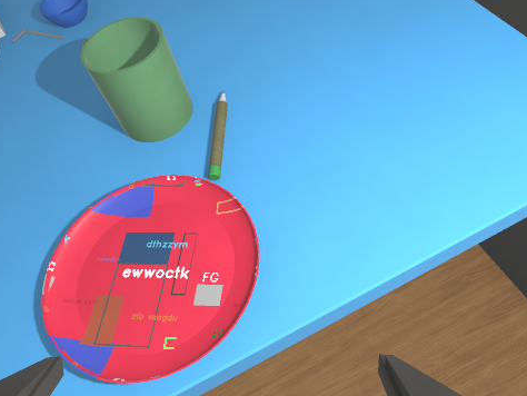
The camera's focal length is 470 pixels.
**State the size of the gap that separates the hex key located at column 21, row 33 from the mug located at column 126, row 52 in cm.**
15.0

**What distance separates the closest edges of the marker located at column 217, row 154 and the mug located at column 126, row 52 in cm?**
2.7

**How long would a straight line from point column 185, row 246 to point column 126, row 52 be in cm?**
21.3

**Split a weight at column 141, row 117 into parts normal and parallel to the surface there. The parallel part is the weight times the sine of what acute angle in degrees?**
90

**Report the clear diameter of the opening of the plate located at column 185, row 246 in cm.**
17.8

